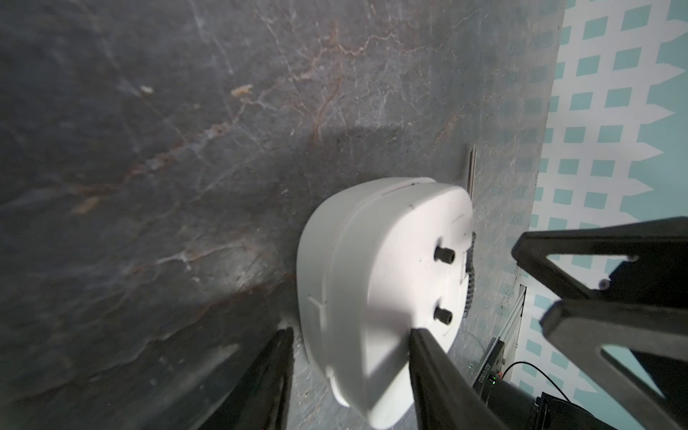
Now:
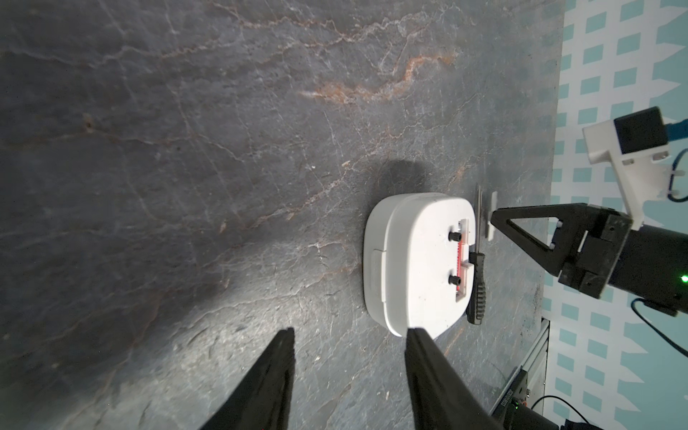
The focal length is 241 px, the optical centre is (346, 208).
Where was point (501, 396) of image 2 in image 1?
[479, 371]
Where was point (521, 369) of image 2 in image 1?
[499, 340]
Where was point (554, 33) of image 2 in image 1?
out of view
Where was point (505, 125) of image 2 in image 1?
[507, 65]
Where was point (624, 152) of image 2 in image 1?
moved
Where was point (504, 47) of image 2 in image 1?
out of view
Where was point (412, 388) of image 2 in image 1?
on the gripper
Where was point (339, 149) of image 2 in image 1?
[223, 56]
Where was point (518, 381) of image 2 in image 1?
[496, 353]
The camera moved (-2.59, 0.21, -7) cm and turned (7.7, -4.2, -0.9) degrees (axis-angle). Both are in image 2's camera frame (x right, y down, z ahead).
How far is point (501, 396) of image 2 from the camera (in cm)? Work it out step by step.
Same point in image 1: (479, 371)
Lens distortion: small, but non-square pixels can throw off triangulation
Depth: about 39.3 cm
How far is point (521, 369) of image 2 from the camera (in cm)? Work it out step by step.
Same point in image 1: (499, 340)
Lens distortion: small, but non-square pixels can throw off triangulation
Depth: about 45.6 cm
